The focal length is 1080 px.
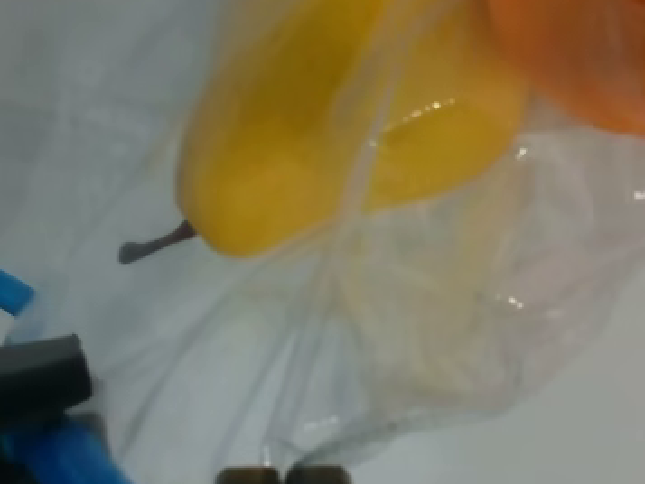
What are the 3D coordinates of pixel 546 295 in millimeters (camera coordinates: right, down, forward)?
(47, 11, 233)

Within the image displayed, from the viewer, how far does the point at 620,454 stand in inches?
8.64

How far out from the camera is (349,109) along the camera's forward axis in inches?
9.04

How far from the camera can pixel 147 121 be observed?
29.4 cm

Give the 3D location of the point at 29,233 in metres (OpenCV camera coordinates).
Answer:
(-0.084, -0.002, 0.308)

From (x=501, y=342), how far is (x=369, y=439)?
0.125ft

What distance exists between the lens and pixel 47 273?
11.87 inches

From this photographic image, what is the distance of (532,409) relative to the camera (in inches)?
9.10

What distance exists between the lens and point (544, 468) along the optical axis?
22.8cm

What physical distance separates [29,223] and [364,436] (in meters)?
0.12

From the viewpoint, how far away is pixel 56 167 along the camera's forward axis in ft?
1.01

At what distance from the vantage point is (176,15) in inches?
11.57

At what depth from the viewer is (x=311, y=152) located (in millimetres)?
231

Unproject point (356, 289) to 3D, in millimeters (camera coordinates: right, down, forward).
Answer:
(8, 11, 249)
